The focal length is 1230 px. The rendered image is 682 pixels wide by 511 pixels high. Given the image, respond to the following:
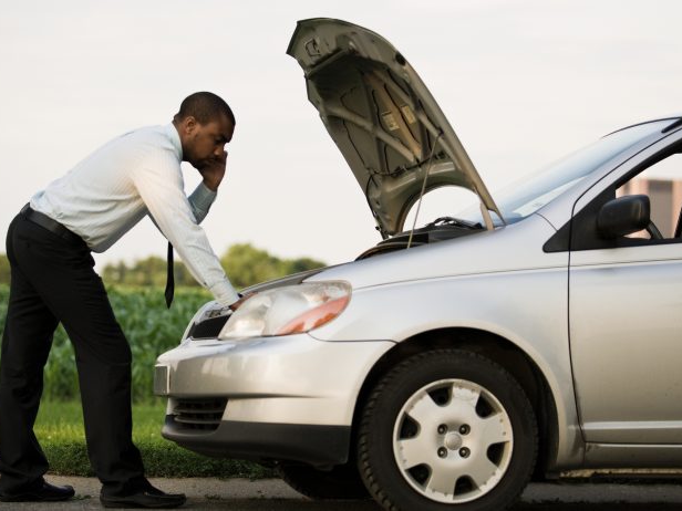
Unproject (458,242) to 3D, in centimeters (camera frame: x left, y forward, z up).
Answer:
(-50, 525, 5)

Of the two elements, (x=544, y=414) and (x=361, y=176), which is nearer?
(x=544, y=414)

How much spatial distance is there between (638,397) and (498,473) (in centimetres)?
68

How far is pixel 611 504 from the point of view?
6.46 meters

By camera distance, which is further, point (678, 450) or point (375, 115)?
point (375, 115)

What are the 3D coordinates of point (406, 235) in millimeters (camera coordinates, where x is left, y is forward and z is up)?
(-315, 5877, 98)

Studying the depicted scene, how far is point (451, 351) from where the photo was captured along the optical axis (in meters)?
5.10

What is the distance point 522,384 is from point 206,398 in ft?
4.48

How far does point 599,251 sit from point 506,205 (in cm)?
85

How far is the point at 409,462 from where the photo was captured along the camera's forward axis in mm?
5033

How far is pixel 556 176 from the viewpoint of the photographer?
597 centimetres

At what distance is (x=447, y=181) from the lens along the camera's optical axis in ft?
20.2

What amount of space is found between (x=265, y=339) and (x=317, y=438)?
1.55ft

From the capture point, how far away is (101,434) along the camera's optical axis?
5.86m

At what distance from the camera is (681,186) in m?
6.49

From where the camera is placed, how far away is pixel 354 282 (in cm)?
515

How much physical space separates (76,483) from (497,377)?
9.29 ft

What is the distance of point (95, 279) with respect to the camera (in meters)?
6.00

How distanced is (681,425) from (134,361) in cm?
1121

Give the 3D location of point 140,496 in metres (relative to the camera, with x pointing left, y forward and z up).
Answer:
(0.96, 5.88, -1.16)
